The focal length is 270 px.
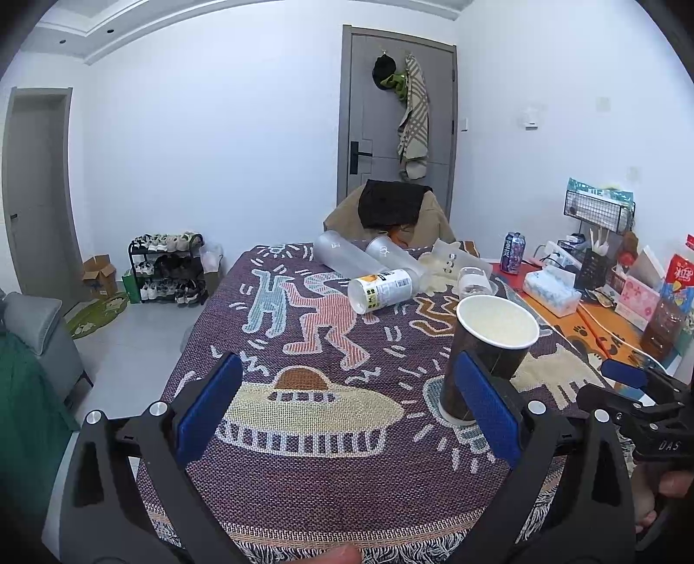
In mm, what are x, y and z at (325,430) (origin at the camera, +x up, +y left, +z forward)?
(-164, 23, 254)

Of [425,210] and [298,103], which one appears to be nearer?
[425,210]

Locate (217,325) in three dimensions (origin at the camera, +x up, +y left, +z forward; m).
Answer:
(-0.076, 0.210, 0.391)

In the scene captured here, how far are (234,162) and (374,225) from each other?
1.158 meters

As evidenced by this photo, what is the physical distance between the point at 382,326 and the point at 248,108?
1790 mm

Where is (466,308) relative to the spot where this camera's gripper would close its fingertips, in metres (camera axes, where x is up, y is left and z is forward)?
(0.005, -0.117, 0.112)

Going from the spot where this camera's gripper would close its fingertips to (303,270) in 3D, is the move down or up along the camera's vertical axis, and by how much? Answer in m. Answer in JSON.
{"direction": "up", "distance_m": 0.054}

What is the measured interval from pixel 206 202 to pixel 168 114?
798mm

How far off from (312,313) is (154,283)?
191.3 cm

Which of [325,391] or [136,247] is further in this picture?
[136,247]

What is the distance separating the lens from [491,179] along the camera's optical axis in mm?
1402

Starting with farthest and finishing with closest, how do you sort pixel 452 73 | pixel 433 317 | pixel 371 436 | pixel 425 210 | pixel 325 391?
1. pixel 452 73
2. pixel 425 210
3. pixel 433 317
4. pixel 325 391
5. pixel 371 436

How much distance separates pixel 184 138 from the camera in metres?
1.477

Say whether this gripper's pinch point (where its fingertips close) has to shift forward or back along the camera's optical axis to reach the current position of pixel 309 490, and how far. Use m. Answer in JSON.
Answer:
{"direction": "forward", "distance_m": 0.057}

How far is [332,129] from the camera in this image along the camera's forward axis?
5.358 feet

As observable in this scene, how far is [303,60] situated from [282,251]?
1615 millimetres

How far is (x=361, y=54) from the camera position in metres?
1.387

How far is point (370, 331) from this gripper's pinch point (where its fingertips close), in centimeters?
30.2

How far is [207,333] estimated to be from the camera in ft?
1.204

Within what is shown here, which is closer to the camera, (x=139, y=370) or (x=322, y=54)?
(x=139, y=370)

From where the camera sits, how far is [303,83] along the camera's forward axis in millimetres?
1462

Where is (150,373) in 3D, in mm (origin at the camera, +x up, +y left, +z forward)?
(-537, 1109, 1135)

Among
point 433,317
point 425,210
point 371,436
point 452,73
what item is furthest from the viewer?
point 452,73

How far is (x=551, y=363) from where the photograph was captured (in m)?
0.327

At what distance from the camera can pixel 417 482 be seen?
19.4 cm

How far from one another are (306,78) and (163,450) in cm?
200.6

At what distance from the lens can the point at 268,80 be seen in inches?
55.76
